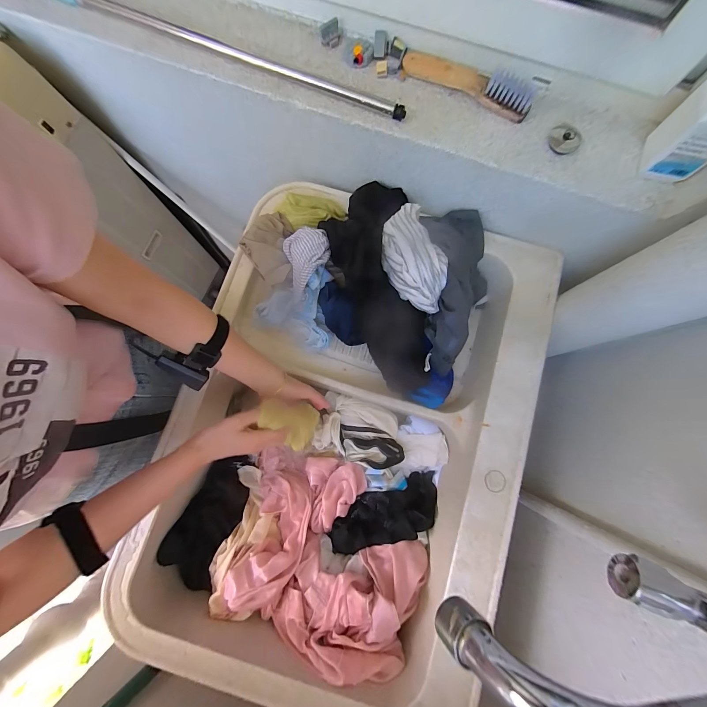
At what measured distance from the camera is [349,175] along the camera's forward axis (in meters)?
0.575

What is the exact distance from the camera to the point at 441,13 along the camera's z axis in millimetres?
397

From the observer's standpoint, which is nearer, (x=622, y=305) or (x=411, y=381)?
(x=622, y=305)

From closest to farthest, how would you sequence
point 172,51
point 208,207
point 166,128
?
point 172,51
point 166,128
point 208,207

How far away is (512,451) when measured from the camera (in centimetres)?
50.8

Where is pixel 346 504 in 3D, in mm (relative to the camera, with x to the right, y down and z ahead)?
(-14, 300, 594)

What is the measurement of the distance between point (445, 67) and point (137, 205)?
81.7 cm

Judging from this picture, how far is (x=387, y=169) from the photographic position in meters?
0.532

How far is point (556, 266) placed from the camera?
553mm

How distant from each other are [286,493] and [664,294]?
66.6 centimetres

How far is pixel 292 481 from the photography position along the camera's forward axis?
61.2cm

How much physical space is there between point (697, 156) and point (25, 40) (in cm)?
105.9

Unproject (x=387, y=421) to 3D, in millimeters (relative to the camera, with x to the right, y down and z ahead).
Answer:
(71, 141, 620)

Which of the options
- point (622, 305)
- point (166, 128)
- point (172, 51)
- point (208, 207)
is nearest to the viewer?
point (622, 305)

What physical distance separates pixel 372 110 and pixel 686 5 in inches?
14.22

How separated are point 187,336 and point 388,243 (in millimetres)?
338

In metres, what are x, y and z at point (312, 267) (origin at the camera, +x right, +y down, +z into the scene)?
(-0.069, -0.145, 0.508)

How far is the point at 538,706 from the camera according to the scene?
0.392ft

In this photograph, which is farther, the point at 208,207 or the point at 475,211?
the point at 208,207

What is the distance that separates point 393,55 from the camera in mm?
462

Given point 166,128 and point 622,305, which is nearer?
point 622,305

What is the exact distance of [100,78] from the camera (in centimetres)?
54.5

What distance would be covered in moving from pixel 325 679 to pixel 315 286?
620 mm
